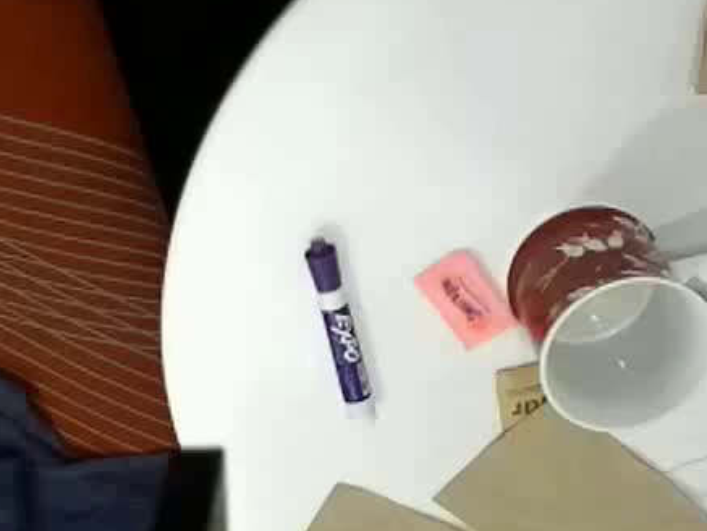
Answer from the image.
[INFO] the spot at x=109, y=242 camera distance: 94.7 cm
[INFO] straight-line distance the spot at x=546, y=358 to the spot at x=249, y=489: 22.4 cm
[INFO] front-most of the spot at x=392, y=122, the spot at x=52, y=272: The spot at x=392, y=122
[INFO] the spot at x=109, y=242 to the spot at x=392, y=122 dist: 37.8 cm
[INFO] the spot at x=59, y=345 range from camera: 97.3 cm
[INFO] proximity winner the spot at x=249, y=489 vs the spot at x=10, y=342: The spot at x=249, y=489
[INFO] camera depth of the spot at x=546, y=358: 61.8 cm
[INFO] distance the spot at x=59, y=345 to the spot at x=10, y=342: 3.9 cm
